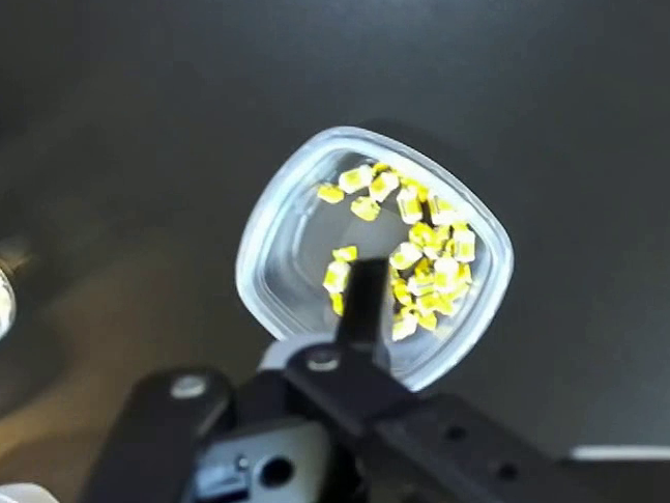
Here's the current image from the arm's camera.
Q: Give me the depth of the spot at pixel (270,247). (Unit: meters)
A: 0.563 m
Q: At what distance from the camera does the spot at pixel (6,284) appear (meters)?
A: 0.704 m
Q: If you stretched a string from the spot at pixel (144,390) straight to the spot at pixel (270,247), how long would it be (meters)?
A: 0.450 m
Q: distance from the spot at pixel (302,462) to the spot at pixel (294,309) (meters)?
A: 0.466 m
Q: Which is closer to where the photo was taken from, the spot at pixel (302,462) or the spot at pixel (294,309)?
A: the spot at pixel (302,462)
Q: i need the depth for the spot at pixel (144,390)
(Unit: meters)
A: 0.114 m
